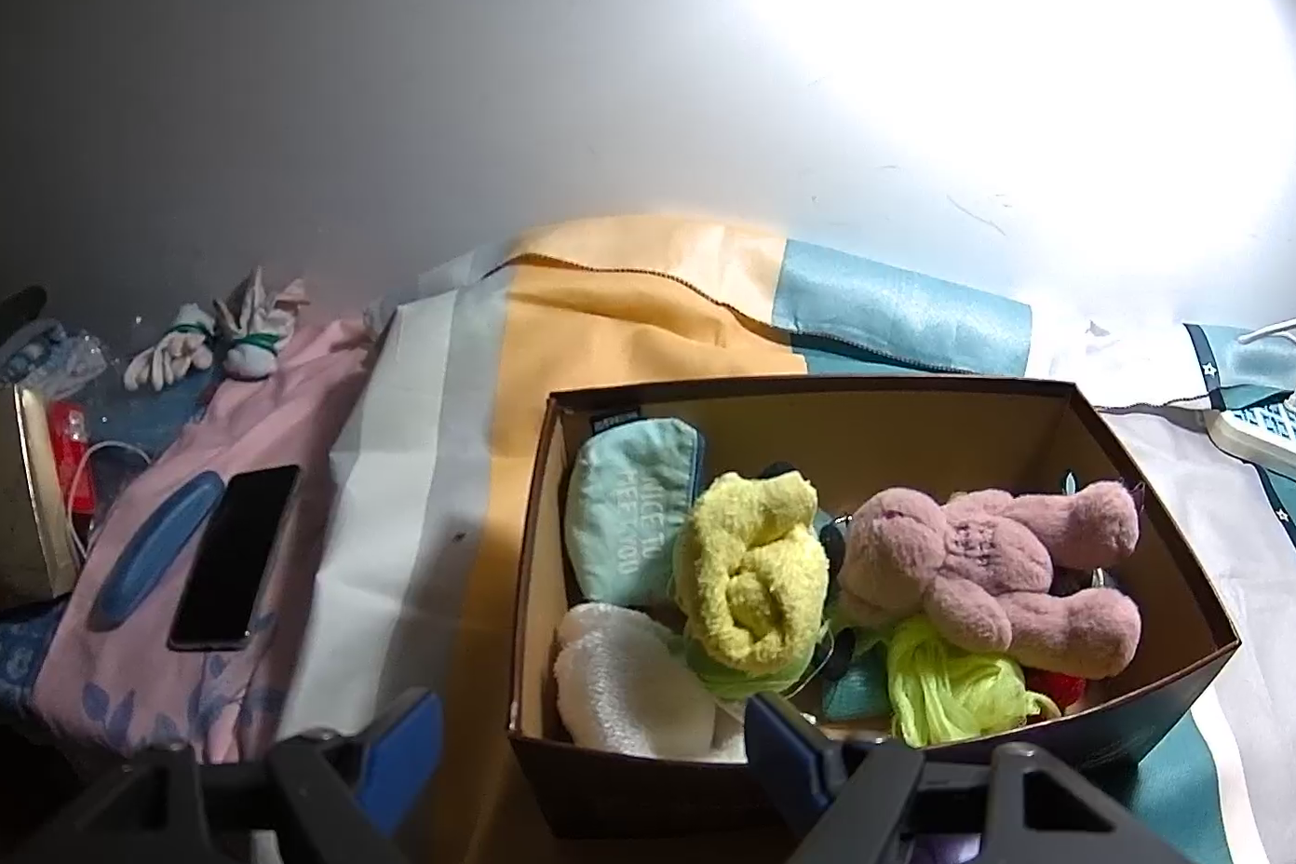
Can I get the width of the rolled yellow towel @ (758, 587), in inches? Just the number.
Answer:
2.3
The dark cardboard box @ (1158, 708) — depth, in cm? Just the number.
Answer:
22.1
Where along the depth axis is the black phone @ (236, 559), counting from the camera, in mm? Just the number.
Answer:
468
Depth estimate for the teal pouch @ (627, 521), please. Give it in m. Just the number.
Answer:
0.378
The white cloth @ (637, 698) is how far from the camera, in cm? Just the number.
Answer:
27.3
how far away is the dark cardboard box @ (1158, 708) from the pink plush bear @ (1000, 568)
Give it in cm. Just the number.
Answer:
10.3
